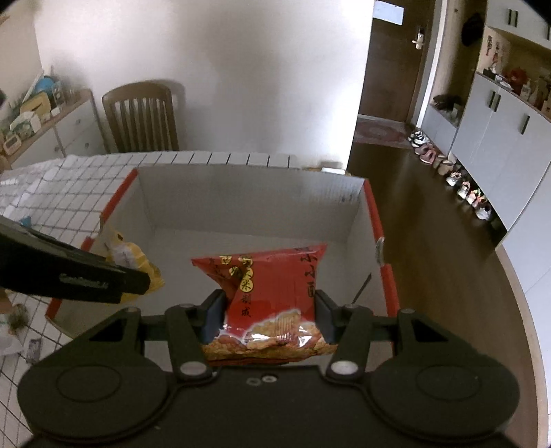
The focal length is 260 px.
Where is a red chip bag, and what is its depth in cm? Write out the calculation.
Position in the image: (268, 288)
Edges: (258, 252), (270, 358)
Size in pixels = sqrt((270 - 258)^2 + (358 - 252)^2) = 107 px
Actual size: about 5.9 cm
Depth = focal length * actual size / size in pixels = 260 * 5.9 / 107 = 14.3 cm
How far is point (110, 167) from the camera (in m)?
0.47
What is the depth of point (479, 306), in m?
1.02
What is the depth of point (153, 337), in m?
0.08
